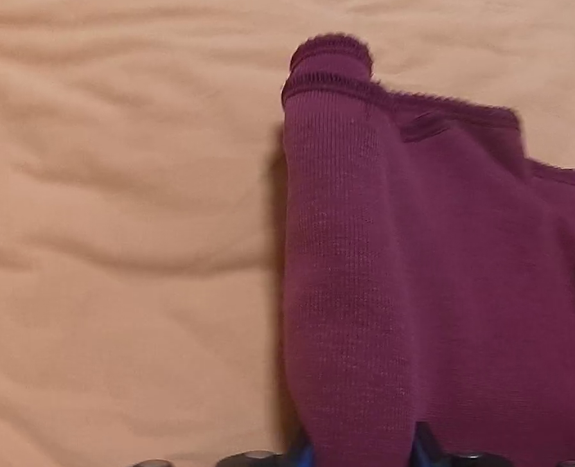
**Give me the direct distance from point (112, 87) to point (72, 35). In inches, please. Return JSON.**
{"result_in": 2.1}

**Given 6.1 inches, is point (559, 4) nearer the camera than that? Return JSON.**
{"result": false}

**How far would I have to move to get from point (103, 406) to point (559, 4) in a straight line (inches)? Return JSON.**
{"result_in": 16.9}

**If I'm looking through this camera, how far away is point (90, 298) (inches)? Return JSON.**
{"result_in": 7.5}

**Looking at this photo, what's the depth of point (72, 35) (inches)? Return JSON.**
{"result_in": 9.5}

